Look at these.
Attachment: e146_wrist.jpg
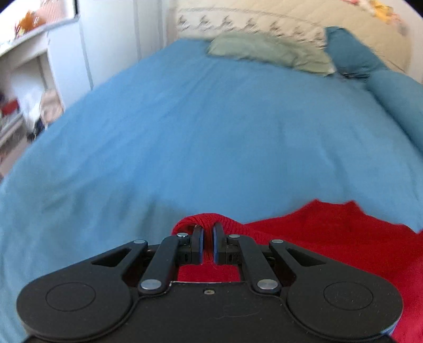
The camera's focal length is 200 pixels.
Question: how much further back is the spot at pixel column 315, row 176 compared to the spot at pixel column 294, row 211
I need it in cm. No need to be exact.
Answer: 5cm.

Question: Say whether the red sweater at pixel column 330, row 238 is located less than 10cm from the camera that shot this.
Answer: No.

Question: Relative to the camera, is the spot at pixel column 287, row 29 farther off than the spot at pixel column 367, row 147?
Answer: Yes.

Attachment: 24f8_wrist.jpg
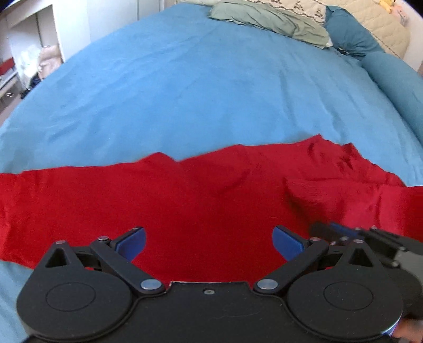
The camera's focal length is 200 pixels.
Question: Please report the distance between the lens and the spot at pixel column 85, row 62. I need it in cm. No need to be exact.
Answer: 33cm.

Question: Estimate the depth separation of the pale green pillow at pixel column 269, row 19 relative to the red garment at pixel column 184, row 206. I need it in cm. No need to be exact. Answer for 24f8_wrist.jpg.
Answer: 48cm.

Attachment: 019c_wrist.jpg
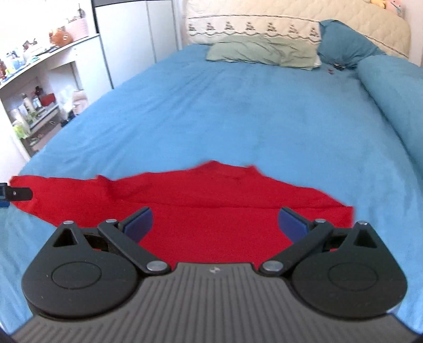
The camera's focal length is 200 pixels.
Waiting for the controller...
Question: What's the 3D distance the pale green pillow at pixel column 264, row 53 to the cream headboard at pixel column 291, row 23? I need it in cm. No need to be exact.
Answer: 37cm.

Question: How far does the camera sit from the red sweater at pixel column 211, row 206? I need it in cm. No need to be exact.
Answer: 35cm.

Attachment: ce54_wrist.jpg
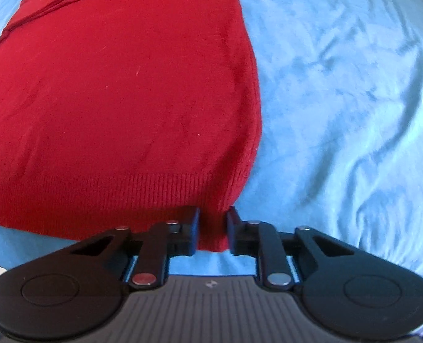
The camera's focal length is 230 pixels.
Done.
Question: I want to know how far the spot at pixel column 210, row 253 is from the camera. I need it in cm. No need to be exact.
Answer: 14cm.

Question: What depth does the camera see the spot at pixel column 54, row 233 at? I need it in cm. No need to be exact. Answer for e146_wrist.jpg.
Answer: 19cm.

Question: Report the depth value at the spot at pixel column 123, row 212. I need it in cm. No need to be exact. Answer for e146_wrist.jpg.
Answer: 23cm.

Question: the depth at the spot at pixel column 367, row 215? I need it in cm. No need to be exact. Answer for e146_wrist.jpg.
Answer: 22cm.

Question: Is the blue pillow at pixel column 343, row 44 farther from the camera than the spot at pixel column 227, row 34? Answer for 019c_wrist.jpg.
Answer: No.

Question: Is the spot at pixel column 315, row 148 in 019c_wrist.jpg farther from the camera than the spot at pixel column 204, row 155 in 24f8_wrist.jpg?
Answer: Yes.

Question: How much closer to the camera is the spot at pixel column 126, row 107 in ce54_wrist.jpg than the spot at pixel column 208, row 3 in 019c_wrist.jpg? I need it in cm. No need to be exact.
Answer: 87cm.

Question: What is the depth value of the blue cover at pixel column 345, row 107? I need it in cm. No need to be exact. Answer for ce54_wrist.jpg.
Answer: 17cm.

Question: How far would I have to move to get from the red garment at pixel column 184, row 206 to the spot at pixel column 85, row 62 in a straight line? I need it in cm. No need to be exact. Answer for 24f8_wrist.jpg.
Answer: 43cm.

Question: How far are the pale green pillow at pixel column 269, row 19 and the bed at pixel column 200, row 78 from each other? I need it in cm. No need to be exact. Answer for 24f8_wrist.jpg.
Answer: 73cm.

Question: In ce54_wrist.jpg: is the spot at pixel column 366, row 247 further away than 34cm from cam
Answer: No.

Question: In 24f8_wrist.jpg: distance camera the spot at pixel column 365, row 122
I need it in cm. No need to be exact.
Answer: 35cm.

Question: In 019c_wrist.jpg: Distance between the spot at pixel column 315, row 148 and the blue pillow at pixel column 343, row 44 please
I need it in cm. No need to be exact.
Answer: 92cm.

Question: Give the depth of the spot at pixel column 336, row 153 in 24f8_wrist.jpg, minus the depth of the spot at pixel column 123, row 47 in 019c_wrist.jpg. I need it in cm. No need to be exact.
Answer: -65cm.

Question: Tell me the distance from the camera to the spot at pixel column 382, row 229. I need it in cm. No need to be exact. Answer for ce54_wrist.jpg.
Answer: 14cm.

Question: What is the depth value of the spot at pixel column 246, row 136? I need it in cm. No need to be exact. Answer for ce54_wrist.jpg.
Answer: 16cm.

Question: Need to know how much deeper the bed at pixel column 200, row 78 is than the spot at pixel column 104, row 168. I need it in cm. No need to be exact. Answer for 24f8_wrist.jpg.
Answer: 13cm.

